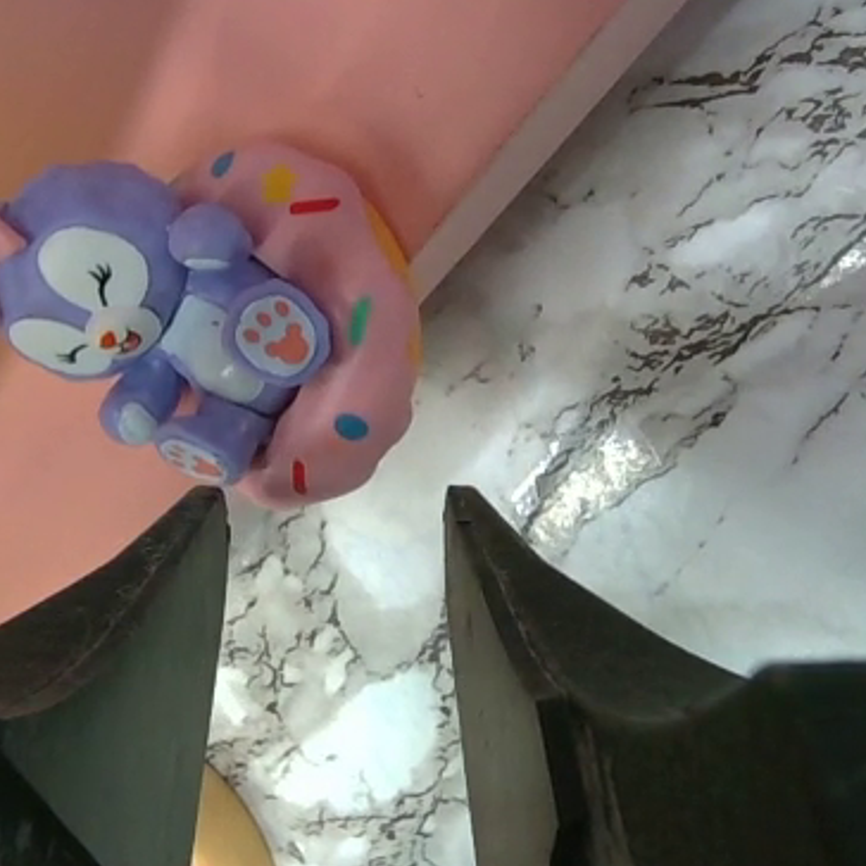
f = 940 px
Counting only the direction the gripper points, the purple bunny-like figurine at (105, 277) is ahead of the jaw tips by 2.0 centimeters.
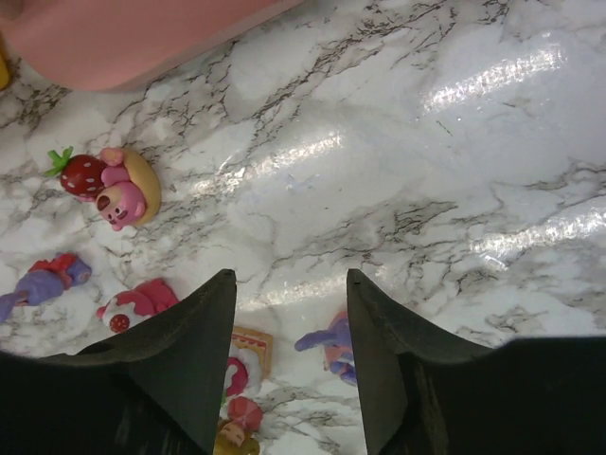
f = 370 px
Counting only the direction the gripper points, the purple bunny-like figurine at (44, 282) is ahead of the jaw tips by 8.1 centimeters.
